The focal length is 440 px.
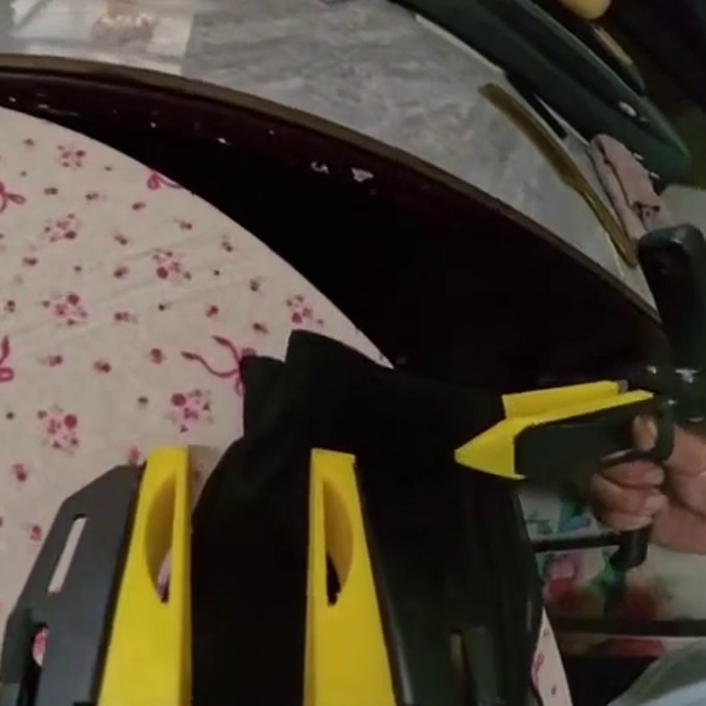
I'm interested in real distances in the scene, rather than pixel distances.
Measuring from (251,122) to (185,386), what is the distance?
172 millimetres

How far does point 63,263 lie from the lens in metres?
0.162

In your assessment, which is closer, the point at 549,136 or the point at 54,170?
the point at 54,170

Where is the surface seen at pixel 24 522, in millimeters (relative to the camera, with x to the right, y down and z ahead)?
(-111, 54, 115)

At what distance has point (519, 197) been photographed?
0.333 m

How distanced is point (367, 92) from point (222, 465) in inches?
10.68

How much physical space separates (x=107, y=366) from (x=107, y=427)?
0.98 inches

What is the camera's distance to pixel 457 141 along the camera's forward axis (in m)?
0.322

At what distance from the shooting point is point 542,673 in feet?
0.620

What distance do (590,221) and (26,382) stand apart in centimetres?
45.4

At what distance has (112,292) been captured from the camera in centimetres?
16.7

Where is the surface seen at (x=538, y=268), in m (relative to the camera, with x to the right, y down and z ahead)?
(0.154, -0.074, 0.363)

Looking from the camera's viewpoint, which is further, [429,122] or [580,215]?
[580,215]

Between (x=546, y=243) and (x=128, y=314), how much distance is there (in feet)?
1.001

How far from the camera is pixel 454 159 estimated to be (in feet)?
1.002

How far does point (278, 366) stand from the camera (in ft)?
0.605

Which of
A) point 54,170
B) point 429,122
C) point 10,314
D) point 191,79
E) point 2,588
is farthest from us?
point 429,122

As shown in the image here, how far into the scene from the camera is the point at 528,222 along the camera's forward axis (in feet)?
1.078

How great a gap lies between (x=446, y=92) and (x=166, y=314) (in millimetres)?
325

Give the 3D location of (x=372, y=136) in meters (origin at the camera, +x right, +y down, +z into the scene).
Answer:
(0.017, -0.135, 0.269)

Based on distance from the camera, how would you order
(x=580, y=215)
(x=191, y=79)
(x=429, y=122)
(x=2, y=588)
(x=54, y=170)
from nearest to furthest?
(x=2, y=588), (x=54, y=170), (x=191, y=79), (x=429, y=122), (x=580, y=215)

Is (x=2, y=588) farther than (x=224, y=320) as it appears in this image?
No

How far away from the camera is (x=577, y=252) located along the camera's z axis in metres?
0.354
